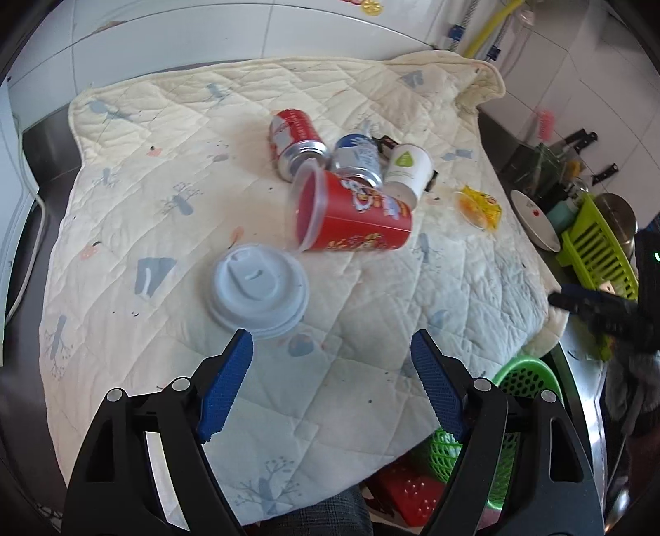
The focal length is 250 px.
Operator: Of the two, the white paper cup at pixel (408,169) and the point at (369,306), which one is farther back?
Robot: the white paper cup at pixel (408,169)
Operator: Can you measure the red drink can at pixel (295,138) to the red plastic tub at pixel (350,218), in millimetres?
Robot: 133 millimeters
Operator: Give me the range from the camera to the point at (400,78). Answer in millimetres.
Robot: 366 millimeters
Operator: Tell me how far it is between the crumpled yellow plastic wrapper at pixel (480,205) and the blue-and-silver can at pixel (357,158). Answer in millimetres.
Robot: 229 millimeters
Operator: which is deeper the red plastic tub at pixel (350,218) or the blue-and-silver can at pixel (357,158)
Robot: the blue-and-silver can
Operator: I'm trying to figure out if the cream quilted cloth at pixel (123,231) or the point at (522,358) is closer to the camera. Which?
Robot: the cream quilted cloth at pixel (123,231)
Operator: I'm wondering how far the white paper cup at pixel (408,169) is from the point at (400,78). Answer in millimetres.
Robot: 240 millimeters
